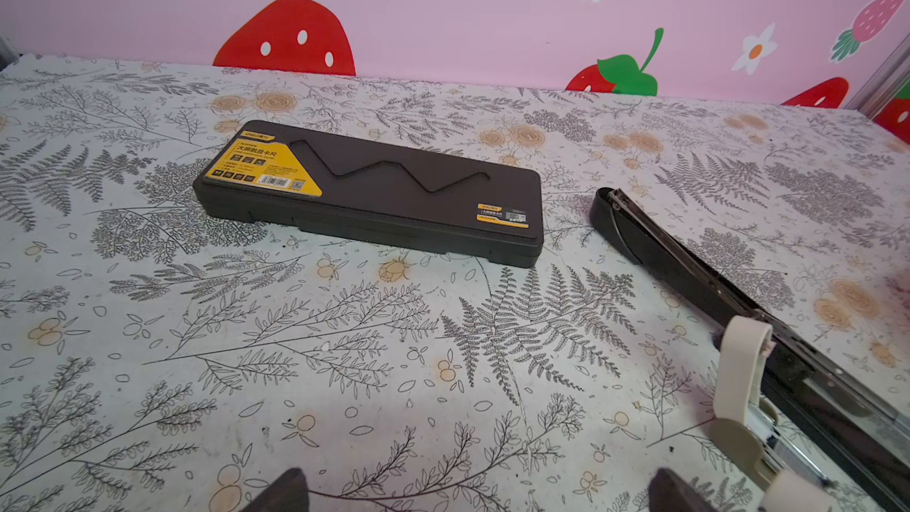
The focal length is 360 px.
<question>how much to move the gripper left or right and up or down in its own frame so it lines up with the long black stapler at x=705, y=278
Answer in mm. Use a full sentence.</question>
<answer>Aligning the claw with the long black stapler at x=705, y=278 in the end effector's frame takes 167 mm right and 28 mm down.</answer>
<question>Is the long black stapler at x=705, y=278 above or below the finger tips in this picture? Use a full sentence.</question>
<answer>The long black stapler at x=705, y=278 appears above the finger tips in the picture.</answer>
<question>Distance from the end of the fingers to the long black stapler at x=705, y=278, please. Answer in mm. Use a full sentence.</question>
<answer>The distance separating the long black stapler at x=705, y=278 from the fingertips is 241 mm.</answer>
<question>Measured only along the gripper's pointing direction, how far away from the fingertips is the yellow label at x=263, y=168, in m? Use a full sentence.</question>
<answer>In the gripper's forward direction, the gap from the tips to the yellow label at x=263, y=168 measures 0.210 m.</answer>
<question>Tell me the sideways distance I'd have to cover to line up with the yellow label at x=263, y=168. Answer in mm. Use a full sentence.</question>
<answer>To be in line with the yellow label at x=263, y=168, the fingertips should slide 156 mm left.</answer>
